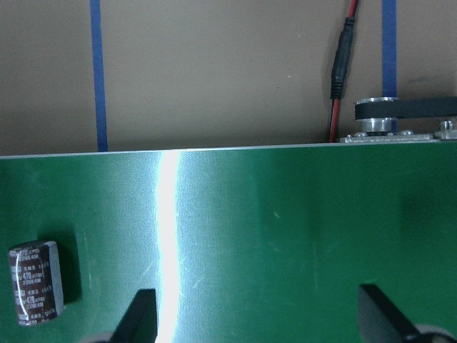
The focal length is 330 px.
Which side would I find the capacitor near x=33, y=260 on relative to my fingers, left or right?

Left.

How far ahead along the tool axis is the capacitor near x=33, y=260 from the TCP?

6.2 cm.

